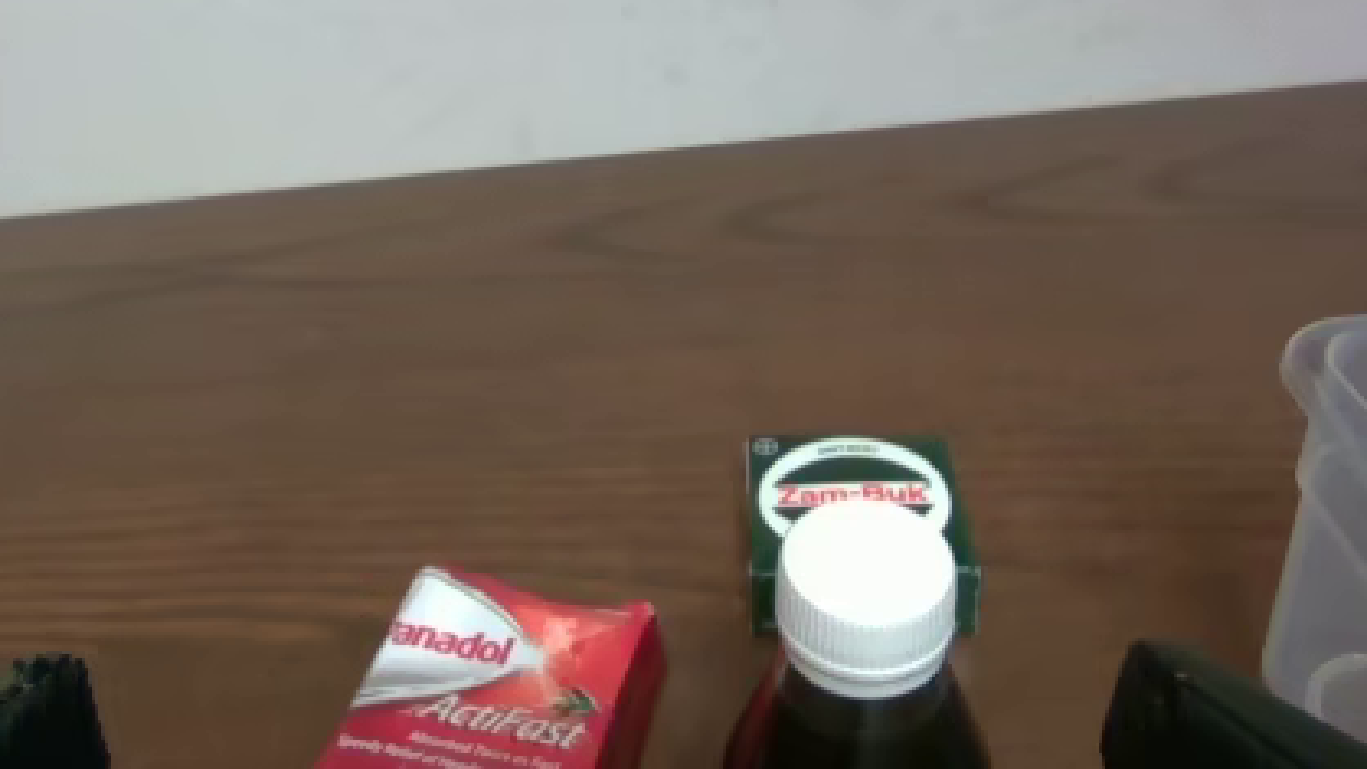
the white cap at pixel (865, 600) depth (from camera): 17.5 centimeters
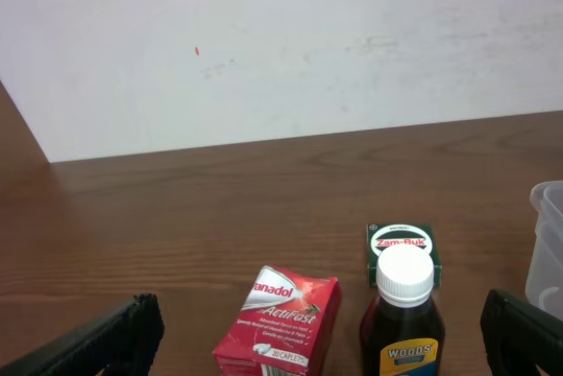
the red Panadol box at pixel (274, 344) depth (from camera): 23.5 centimeters
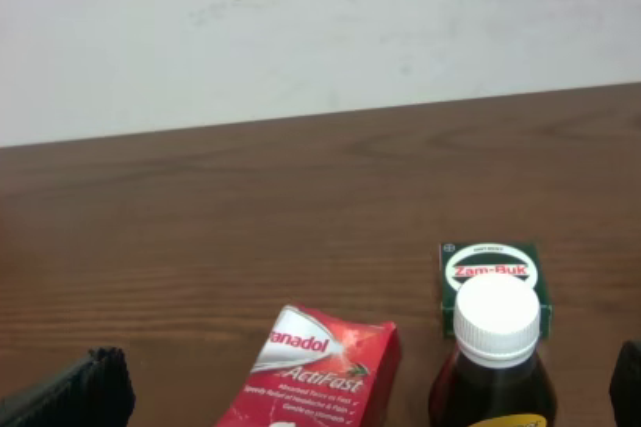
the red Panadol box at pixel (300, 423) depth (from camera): 23.4 centimeters
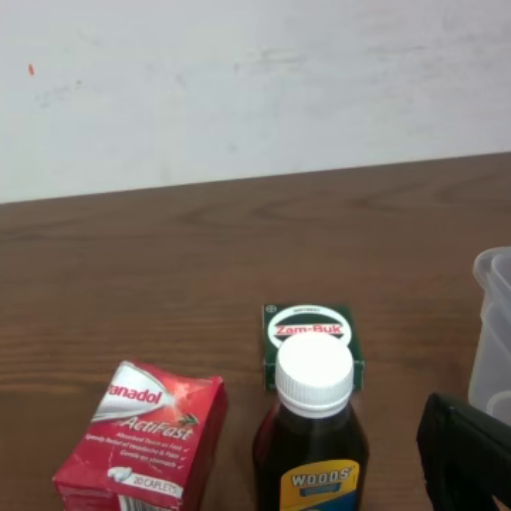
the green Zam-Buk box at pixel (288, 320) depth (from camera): 32.8 centimeters
